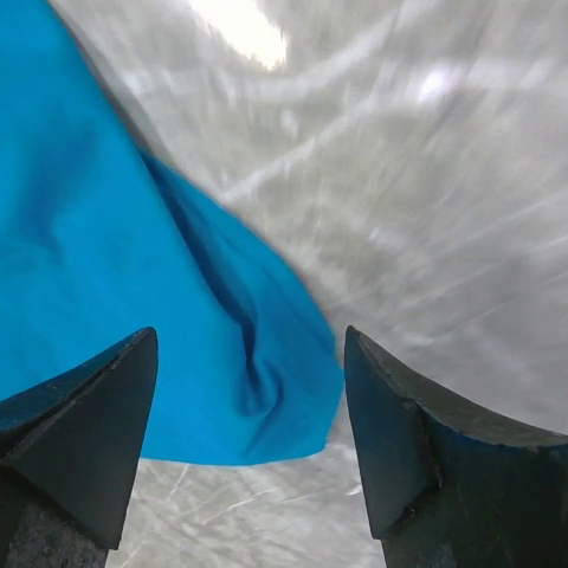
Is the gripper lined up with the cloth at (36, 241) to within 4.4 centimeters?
no
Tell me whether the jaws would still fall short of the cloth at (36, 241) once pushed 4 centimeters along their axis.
yes
